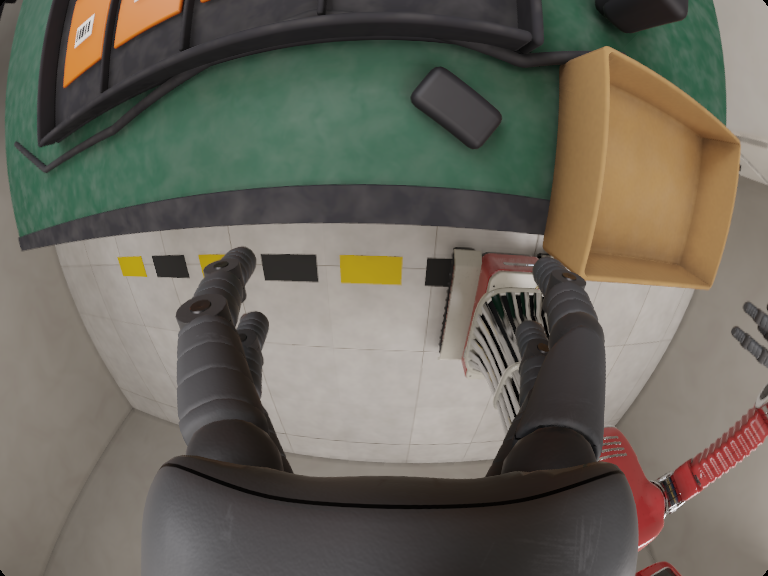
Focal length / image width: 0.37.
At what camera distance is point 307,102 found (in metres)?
0.283

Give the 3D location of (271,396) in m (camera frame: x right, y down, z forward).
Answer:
(-0.713, 0.688, 1.637)

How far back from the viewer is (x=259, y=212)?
0.345 meters

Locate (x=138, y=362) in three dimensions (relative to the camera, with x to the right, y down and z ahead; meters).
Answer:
(-1.954, 0.593, 1.642)

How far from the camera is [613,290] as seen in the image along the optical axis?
118.9 centimetres

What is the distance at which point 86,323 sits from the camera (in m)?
1.519

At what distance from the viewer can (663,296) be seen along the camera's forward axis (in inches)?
46.73

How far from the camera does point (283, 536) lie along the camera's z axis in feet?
0.072

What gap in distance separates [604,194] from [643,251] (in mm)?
139

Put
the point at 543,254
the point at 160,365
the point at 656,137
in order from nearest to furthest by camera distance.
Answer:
1. the point at 656,137
2. the point at 543,254
3. the point at 160,365

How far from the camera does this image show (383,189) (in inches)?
12.92

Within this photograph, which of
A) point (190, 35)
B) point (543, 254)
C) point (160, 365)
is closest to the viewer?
point (190, 35)

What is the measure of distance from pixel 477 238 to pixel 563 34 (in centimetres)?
92.1

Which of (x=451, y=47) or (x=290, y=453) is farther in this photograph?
(x=290, y=453)

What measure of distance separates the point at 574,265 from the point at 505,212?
0.111 meters

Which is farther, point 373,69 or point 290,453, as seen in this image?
point 290,453

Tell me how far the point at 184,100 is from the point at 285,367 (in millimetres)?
1443

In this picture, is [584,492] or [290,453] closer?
[584,492]

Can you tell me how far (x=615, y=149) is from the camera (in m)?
0.268

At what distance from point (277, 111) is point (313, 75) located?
0.062 m

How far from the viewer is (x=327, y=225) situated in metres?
1.113

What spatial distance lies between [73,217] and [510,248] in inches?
56.62

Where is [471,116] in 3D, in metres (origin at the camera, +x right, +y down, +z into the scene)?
(0.095, -0.187, 0.264)
